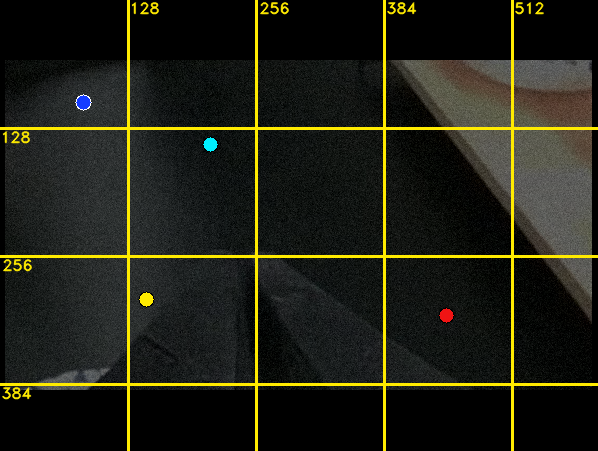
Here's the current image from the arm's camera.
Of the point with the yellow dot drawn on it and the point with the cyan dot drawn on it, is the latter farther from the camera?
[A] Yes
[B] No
A
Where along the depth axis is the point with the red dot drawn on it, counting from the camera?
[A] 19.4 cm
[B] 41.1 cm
B
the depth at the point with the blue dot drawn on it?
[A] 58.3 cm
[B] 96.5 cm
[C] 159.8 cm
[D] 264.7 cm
A
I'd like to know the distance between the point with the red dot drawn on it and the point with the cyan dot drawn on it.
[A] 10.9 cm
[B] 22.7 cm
B
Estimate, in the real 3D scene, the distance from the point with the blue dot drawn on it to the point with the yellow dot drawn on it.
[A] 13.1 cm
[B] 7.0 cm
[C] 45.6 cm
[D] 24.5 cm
D
